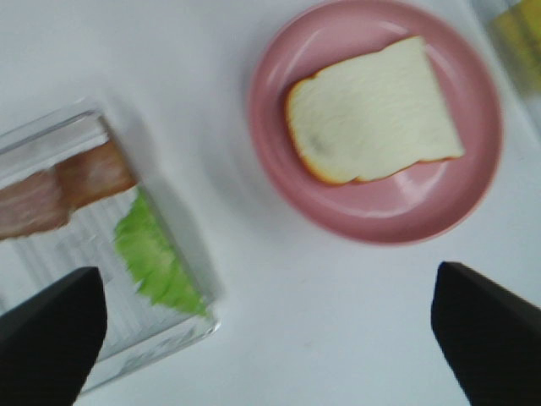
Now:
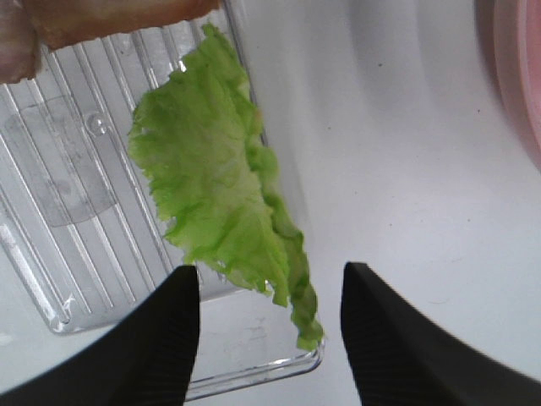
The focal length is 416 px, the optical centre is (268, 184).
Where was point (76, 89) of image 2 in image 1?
[87, 226]
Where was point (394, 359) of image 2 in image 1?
on the gripper
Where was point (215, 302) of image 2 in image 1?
[172, 330]
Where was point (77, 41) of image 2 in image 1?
[86, 204]
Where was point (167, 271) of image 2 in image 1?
[145, 314]
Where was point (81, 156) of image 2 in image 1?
[90, 258]
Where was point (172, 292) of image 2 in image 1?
on the gripper
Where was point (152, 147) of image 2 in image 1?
[125, 246]
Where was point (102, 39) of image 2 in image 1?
[97, 201]
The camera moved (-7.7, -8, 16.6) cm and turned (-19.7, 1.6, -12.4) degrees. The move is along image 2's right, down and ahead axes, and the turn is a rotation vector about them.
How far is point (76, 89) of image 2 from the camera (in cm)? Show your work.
In image 1: (87, 226)
Lens distortion: small
Without the rotation = (87, 226) rotated by (19.7, -1.6, 12.4) degrees = (76, 37)
Disparity in y = 37 − 89 = -52 px
Pixels from centre = 37 − 184 = -147 px
Depth = (focal length × move down − pixels from centre × move ahead) ÷ disparity = (416 × (-8) − (-147) × 16.6) ÷ (-52) = (-3328 − (-2440.2)) ÷ (-52) = -887.8 ÷ (-52) = 17.1 cm
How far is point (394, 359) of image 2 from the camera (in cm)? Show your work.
In image 1: it moves with the camera, so can't triangulate
Depth ≈ 8.0 cm
